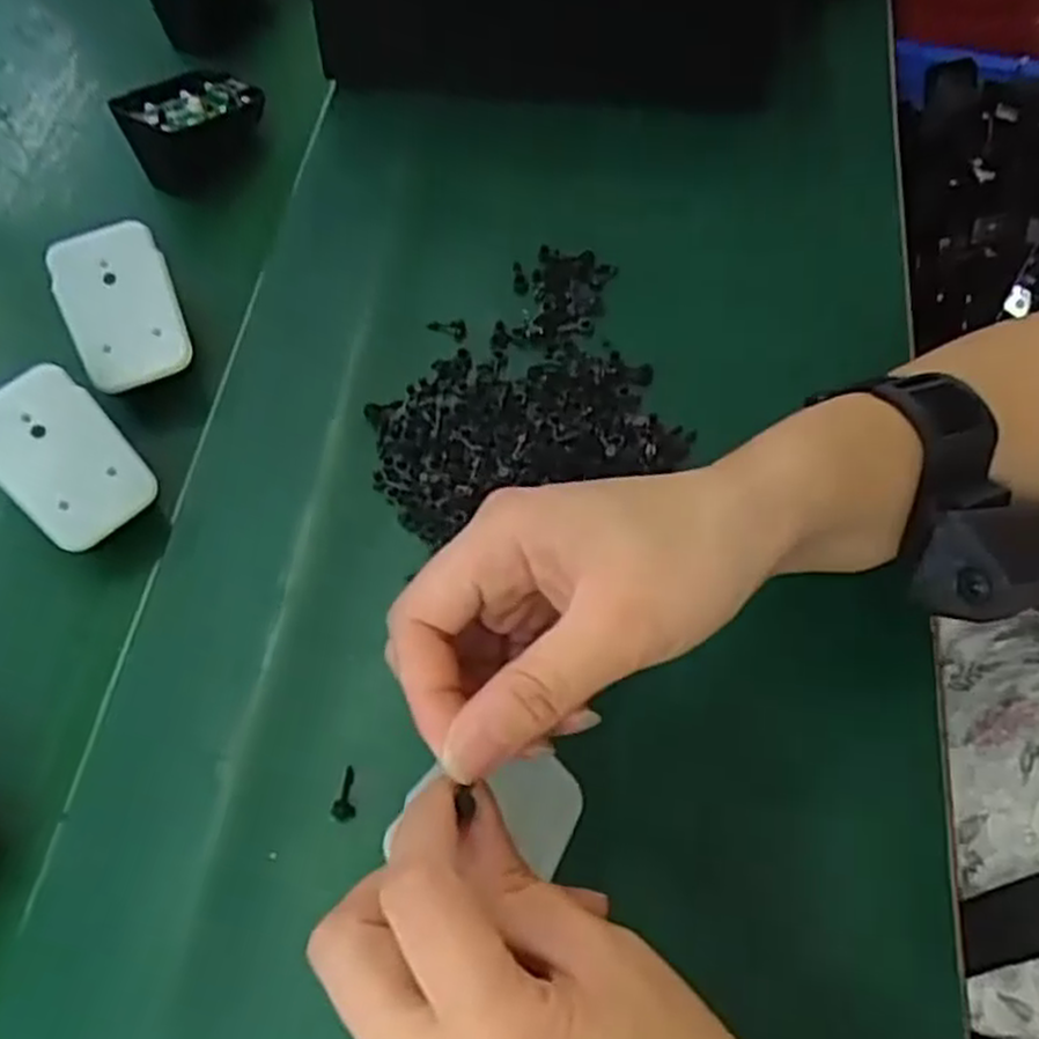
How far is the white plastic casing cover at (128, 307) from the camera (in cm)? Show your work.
Opposite edges: (93, 229), (145, 385)
Real size ≈ 6.8 cm
Size in the image = √((145 − 93)² + (385 − 229)²) = 164 px
Focal length ≈ 890 px
Depth = focal length × real size / size in the image = 890 × 6.8 / 164 = 36.9 cm
